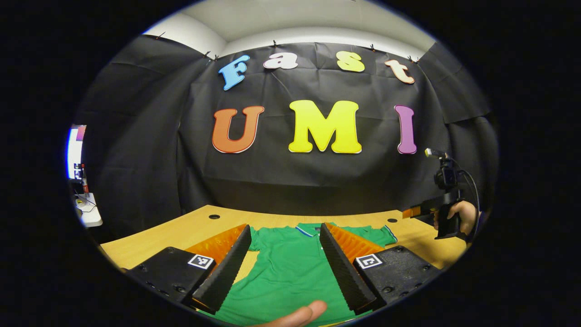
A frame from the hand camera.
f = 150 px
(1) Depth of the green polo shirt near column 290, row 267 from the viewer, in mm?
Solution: 270
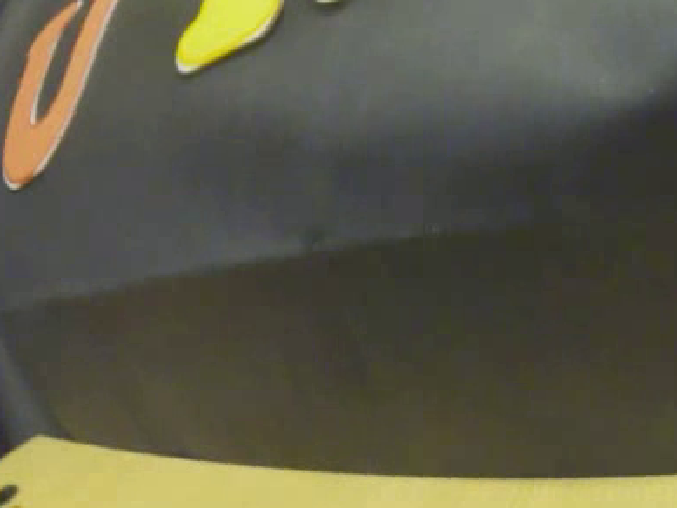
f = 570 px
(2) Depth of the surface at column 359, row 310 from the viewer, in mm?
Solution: 338
